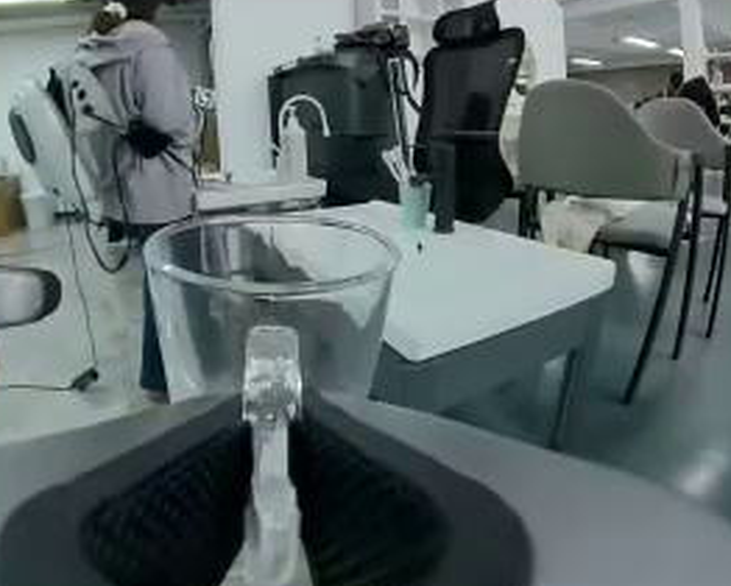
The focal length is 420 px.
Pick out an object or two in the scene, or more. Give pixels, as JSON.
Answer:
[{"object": "clear glass mug", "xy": [269, 263]}]

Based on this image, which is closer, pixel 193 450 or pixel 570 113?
pixel 193 450

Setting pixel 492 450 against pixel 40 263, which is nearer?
pixel 492 450

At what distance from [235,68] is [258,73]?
0.124 m

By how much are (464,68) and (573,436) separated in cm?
131.2

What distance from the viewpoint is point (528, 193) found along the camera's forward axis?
50.79 inches

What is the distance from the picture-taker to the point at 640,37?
16.955 feet

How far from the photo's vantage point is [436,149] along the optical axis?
824 millimetres

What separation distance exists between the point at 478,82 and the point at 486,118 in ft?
0.508

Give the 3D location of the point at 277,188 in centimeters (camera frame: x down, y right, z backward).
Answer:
(-36.2, -30.5, -142.6)

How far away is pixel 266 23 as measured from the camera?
72.24 inches

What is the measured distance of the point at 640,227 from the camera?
3.394 ft

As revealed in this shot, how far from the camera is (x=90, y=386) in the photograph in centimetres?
147.6

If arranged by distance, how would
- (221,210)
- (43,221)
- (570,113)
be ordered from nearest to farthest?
(570,113), (221,210), (43,221)

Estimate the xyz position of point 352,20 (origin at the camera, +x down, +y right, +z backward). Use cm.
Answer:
(-197.5, -2.6, -268.5)

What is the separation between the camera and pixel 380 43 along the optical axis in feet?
5.597

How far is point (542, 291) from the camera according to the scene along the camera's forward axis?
1.903 feet

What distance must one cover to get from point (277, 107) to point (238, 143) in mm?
278
